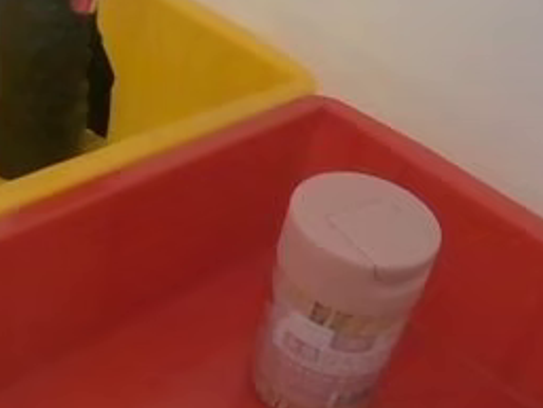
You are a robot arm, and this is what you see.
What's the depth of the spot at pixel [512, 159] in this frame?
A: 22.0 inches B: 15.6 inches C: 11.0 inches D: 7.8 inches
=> B
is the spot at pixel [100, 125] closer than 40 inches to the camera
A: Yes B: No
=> A
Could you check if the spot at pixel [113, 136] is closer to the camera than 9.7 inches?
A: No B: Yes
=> A
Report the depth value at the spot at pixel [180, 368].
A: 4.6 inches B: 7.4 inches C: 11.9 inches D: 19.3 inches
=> C
